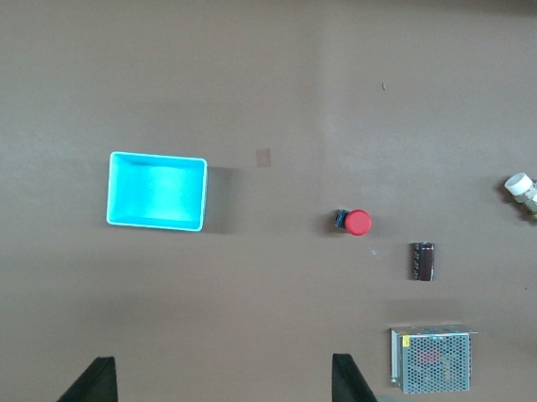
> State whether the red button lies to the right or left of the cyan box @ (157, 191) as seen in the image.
right
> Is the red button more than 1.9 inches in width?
no
